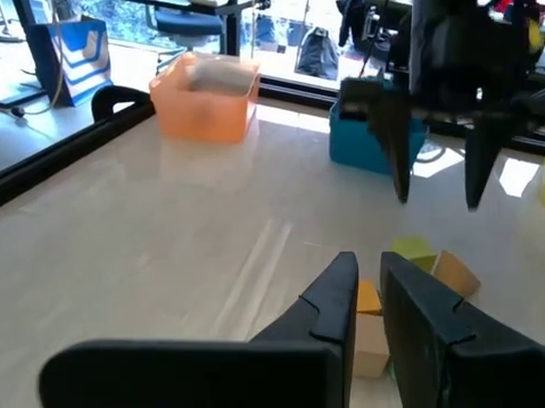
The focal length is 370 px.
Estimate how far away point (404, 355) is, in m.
0.079
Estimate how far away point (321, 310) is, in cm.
7.0
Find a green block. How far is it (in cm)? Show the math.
Position in the image: (413, 247)
Opposite edges: (397, 237), (434, 260)
Size in pixels = √((434 - 397)² + (260 - 237)²) = 44 px
Actual size ≈ 4.1 cm
Distance = focal length · actual size / size in pixels = 370 · 4.1 / 44 = 34.5 cm
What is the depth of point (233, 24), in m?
2.141
